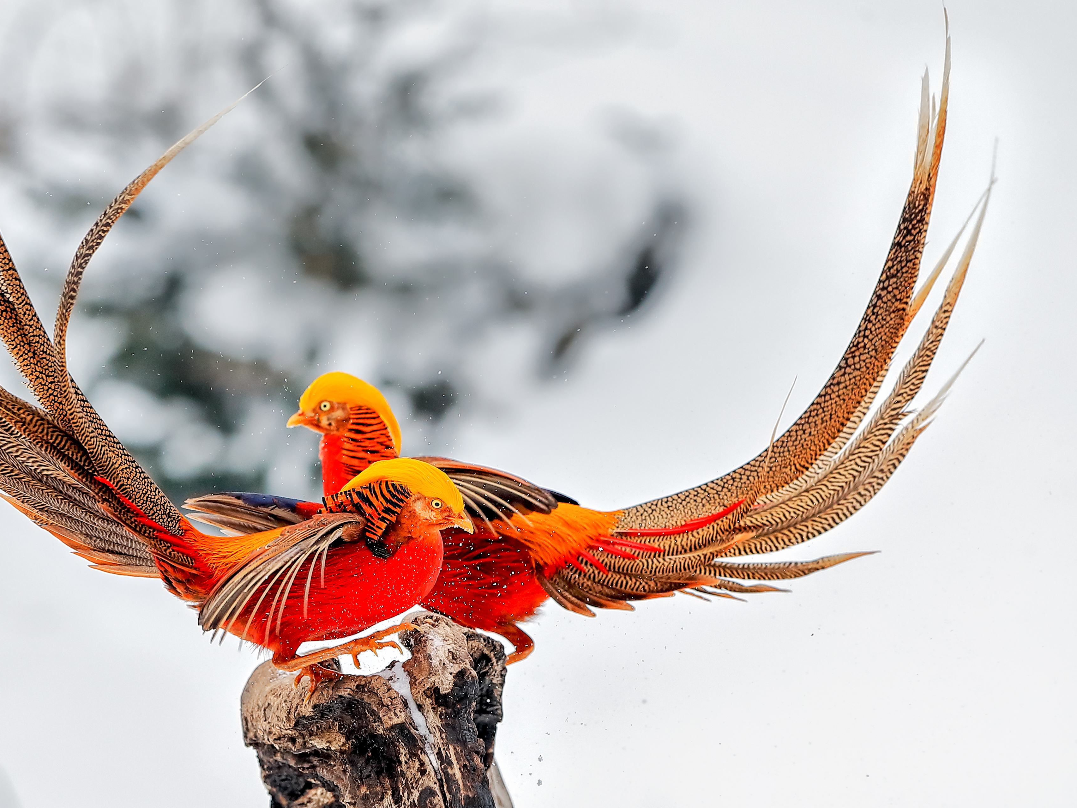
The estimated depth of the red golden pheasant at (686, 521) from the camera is 1.42m.
